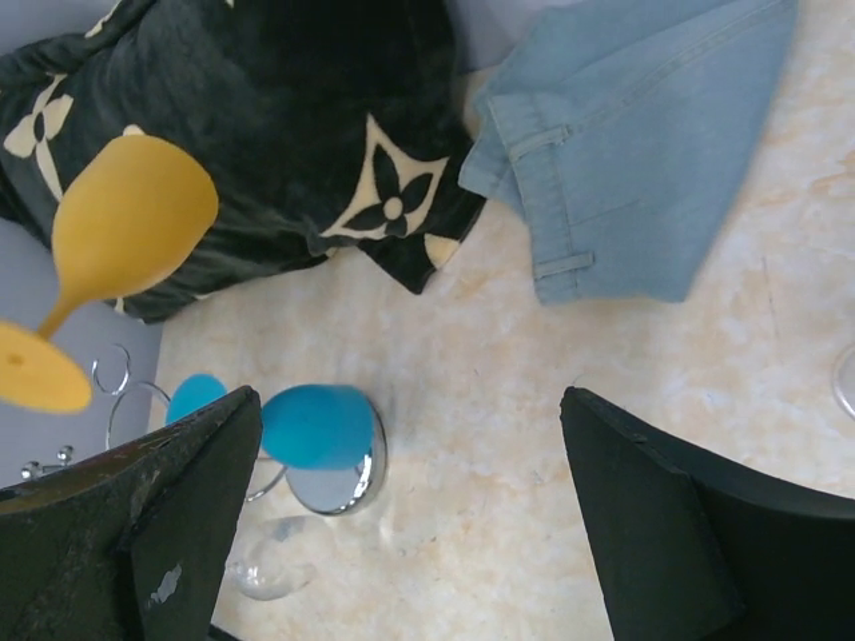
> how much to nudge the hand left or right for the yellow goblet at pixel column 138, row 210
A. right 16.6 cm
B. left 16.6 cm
B
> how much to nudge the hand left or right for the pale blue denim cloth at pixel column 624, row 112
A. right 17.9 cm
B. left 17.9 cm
A
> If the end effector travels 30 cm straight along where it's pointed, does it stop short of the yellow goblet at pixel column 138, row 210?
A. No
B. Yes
A
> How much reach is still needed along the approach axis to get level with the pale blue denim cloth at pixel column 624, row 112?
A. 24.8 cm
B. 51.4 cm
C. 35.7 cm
C
